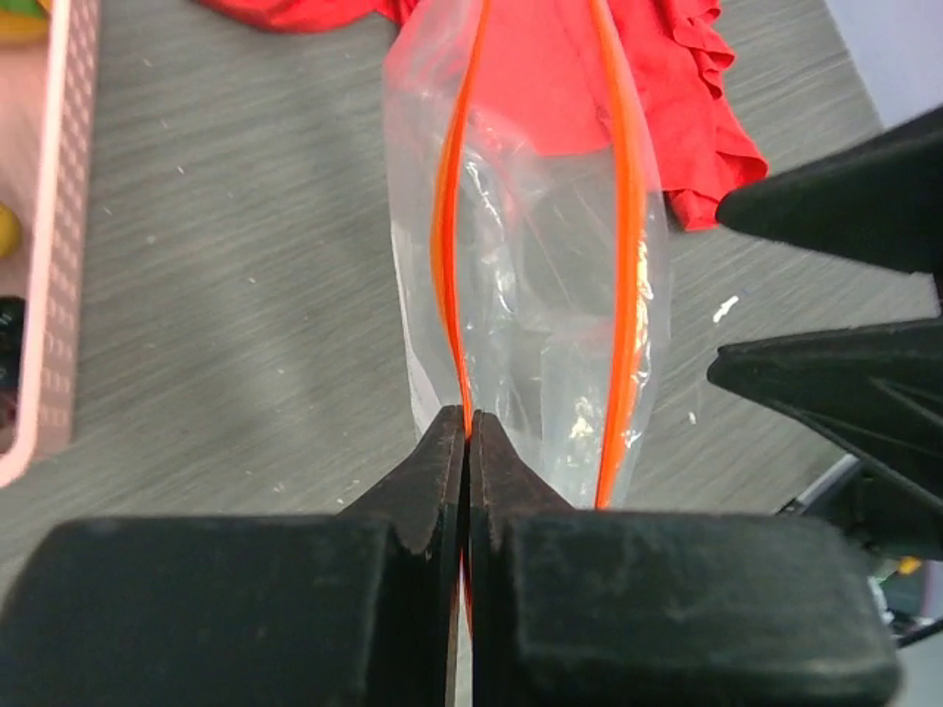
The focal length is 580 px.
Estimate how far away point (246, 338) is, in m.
0.312
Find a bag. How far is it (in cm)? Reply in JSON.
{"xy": [532, 243], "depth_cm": 38.1}
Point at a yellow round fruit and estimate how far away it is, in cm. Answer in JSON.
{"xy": [11, 229], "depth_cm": 23.9}
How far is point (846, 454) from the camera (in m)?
0.462
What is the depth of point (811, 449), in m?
0.450
